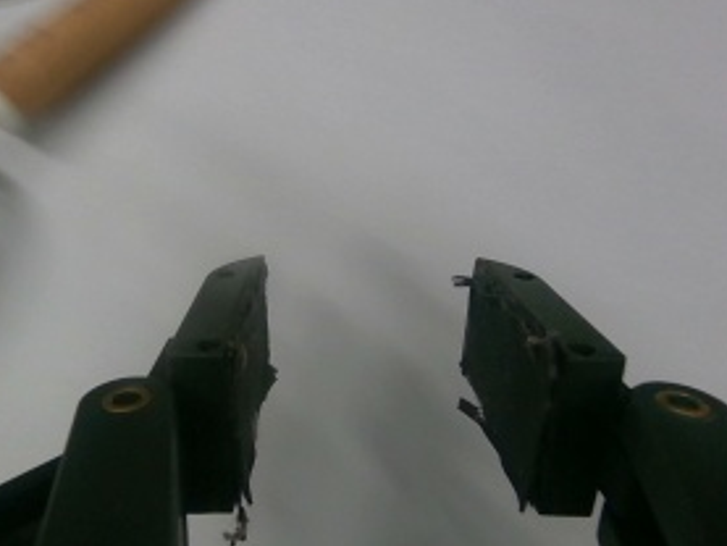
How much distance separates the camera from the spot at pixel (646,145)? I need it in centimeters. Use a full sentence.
The range from the camera to the spot at pixel (646,145) is 20 cm.
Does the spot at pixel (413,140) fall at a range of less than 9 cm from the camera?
no
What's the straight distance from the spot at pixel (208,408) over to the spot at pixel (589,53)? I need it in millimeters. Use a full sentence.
The segment joining the spot at pixel (208,408) and the spot at pixel (589,53) has a length of 200 mm.
